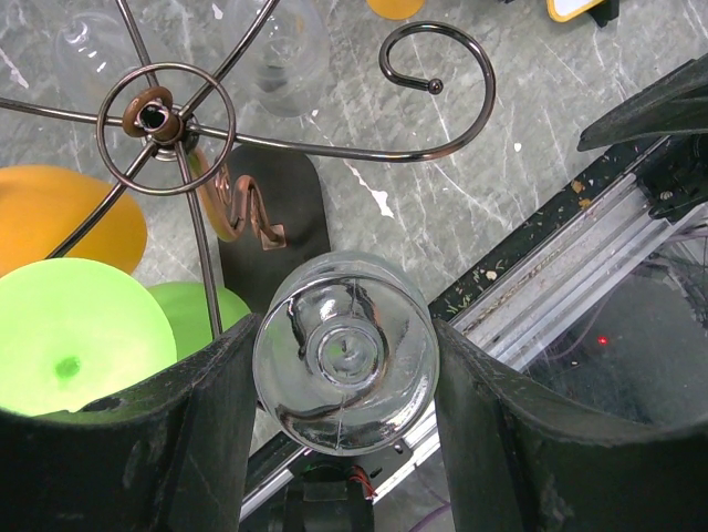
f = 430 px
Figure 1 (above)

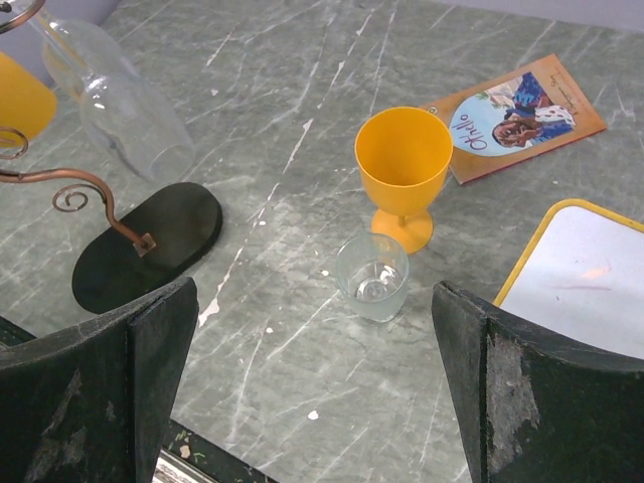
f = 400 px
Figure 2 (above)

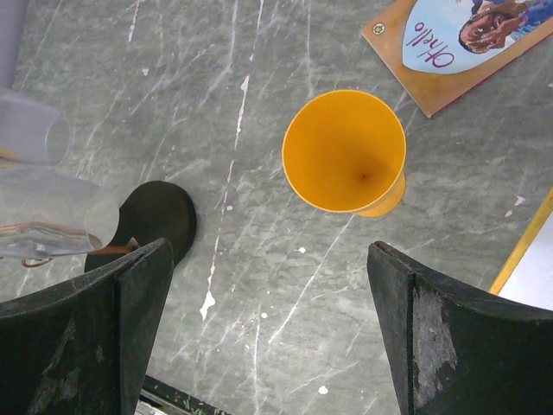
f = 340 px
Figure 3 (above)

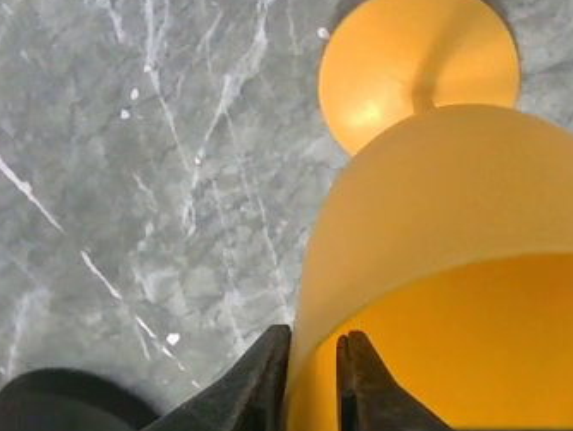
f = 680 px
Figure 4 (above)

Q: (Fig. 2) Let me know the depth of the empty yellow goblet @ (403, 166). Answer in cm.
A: approx. 40.4 cm
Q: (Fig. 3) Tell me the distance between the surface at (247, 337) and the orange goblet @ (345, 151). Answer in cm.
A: approx. 26.4 cm
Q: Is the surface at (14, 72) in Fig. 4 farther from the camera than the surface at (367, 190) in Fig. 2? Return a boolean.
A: false
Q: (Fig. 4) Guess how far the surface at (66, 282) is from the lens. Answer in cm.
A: approx. 34.8 cm
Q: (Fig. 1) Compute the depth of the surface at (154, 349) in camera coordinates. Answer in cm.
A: approx. 14.8 cm
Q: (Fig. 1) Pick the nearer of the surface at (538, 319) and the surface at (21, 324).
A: the surface at (21, 324)
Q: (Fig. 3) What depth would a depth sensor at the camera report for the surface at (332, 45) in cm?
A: approx. 40.7 cm
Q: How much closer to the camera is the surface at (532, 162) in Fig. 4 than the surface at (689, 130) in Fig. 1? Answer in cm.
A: 4.9 cm
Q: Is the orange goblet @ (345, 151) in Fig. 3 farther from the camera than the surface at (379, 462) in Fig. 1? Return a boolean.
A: false
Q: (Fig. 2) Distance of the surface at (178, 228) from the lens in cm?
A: approx. 52.1 cm
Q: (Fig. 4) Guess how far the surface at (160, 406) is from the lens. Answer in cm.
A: approx. 38.0 cm
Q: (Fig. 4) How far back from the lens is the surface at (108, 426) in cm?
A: approx. 36.9 cm
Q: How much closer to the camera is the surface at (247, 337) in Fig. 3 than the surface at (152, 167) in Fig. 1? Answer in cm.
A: 6.6 cm
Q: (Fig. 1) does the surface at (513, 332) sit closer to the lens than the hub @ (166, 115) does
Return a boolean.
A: false
